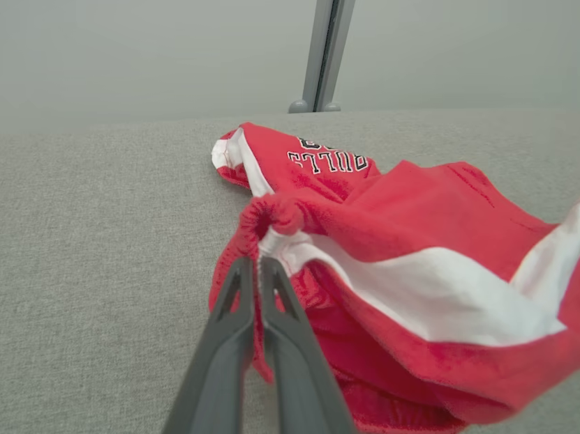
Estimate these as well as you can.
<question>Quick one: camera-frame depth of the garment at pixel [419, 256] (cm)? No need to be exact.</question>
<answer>12 centimetres</answer>
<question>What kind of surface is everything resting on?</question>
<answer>A grey, fabric-like surface</answer>
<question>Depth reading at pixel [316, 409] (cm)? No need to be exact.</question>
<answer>6 centimetres</answer>
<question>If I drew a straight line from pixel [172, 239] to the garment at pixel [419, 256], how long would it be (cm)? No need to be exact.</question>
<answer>17 centimetres</answer>
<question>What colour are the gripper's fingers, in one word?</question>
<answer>Grey</answer>
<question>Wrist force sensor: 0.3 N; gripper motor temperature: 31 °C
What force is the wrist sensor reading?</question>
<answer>0.3 N</answer>
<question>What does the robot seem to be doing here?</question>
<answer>Picking up or handling a garment</answer>
